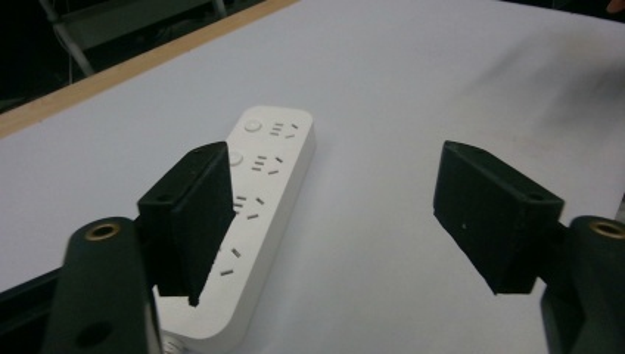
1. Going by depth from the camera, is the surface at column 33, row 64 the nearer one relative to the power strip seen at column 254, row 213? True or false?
False
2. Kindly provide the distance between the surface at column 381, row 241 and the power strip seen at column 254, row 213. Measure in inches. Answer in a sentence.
distance from the surface at column 381, row 241 to the power strip seen at column 254, row 213 is roughly 3.7 in
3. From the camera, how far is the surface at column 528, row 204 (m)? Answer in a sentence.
The z-distance from the camera to the surface at column 528, row 204 is 0.071 m.
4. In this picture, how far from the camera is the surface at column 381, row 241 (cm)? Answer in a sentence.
The camera sees the surface at column 381, row 241 at a depth of 23.5 cm.
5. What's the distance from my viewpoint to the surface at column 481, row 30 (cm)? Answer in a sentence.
The z-distance from the camera to the surface at column 481, row 30 is 45.2 cm.
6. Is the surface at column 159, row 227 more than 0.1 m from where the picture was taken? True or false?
False
